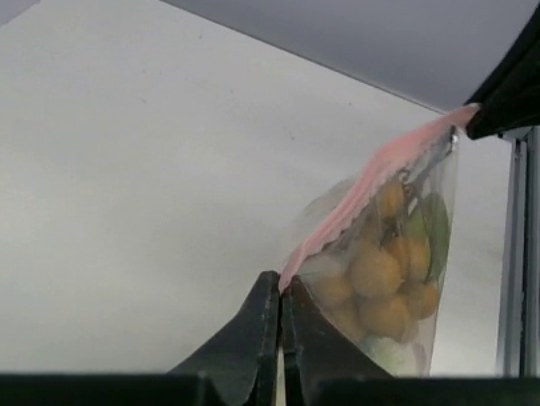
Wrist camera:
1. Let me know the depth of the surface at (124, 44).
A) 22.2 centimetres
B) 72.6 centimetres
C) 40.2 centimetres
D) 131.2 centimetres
B
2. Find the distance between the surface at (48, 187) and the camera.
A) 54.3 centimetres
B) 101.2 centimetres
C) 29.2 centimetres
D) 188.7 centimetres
A
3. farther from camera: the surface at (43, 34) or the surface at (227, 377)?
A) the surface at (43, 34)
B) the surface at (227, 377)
A
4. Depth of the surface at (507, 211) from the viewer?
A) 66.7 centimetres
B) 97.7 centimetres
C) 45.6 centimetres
A
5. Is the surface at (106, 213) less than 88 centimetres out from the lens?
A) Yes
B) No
A
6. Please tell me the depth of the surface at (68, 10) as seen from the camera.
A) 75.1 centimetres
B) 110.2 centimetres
A
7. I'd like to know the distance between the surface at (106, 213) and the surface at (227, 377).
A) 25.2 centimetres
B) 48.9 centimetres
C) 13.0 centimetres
B
